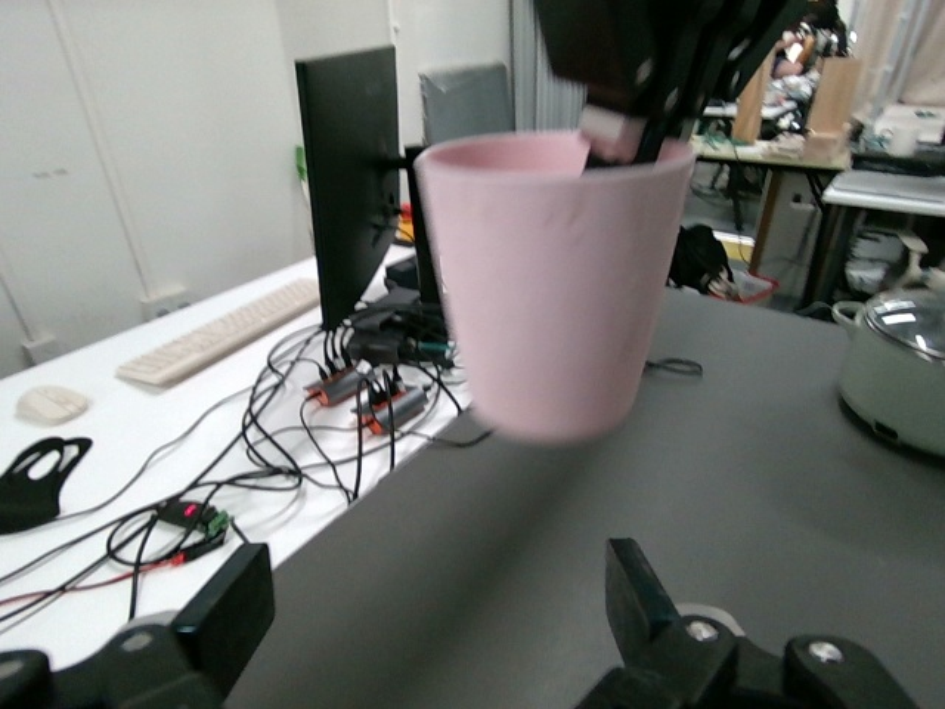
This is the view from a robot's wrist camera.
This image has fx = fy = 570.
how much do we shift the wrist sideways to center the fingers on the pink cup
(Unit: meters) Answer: The lateral offset of the pink cup from the gripper fingertips is 0.040 m right.
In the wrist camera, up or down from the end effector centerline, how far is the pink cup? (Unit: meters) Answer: Seen from the wrist camera, the pink cup sits off the gripper axis vertically, at 0.100 m up.
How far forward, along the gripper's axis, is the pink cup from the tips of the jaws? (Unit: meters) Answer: The along-axis distance from the fingertips to the pink cup works out to 0.074 m.
